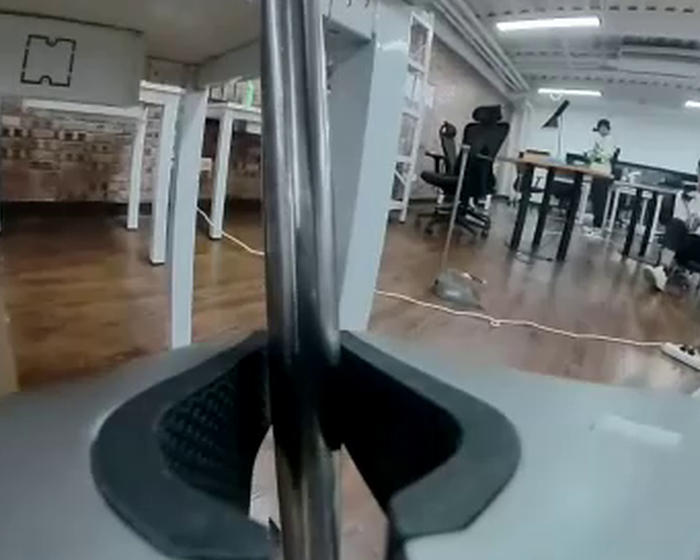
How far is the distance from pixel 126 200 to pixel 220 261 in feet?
2.993

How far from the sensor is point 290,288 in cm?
8.8

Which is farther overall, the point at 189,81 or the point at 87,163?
the point at 87,163

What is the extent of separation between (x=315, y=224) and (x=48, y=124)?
2042 millimetres

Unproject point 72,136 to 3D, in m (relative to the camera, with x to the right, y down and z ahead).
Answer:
(-1.559, -0.722, 1.188)

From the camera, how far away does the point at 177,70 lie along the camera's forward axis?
0.460m

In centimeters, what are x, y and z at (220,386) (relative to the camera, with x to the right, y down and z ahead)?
(-3.2, 2.9, 7.8)

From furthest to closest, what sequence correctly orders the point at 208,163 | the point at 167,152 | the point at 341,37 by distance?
1. the point at 208,163
2. the point at 167,152
3. the point at 341,37

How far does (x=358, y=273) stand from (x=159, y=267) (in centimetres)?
117.0

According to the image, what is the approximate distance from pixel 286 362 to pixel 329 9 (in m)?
0.221

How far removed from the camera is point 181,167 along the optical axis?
561mm

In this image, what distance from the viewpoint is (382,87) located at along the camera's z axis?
0.722 feet

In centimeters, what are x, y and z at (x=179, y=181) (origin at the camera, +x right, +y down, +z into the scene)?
(-36.3, -19.8, 57.2)

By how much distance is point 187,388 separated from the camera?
0.069 metres

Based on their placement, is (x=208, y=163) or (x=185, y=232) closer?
(x=185, y=232)

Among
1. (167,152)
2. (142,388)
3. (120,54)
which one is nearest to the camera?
(142,388)

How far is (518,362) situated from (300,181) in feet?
3.891

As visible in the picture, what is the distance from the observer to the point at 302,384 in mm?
97

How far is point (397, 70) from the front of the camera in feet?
0.736

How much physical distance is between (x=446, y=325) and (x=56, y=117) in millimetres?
2215

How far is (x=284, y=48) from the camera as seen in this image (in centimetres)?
6.9

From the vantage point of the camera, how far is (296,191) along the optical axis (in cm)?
8.1
